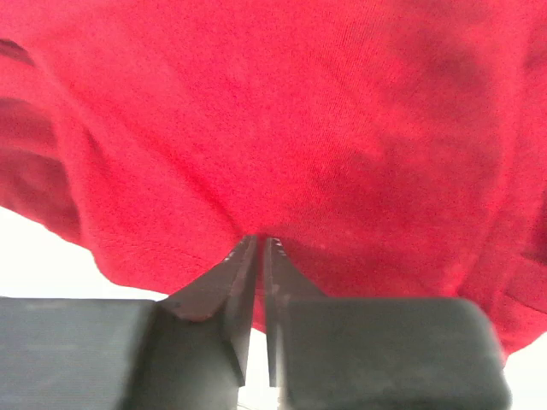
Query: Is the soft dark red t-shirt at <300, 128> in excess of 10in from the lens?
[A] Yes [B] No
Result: B
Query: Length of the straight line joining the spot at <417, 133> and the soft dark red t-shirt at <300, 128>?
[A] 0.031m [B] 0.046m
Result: B
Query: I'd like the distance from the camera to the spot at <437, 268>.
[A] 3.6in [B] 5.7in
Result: B
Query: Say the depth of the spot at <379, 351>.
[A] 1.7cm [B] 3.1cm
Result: B
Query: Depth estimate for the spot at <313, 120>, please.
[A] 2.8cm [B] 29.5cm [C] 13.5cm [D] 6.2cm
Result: C
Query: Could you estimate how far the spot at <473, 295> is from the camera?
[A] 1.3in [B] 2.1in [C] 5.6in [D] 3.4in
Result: C
